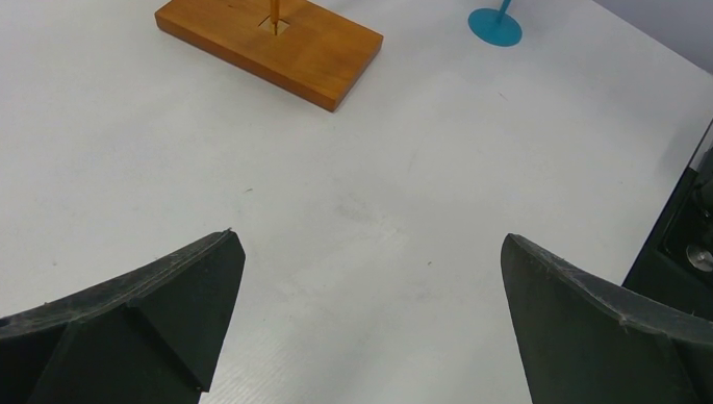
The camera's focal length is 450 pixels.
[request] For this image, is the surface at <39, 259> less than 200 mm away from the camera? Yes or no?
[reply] No
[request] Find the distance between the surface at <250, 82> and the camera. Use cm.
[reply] Around 46.7 cm
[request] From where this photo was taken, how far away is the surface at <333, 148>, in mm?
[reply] Around 442 mm
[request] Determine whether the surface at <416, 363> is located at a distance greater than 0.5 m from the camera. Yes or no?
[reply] No
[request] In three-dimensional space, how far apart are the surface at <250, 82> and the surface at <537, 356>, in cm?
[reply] Around 42.0 cm
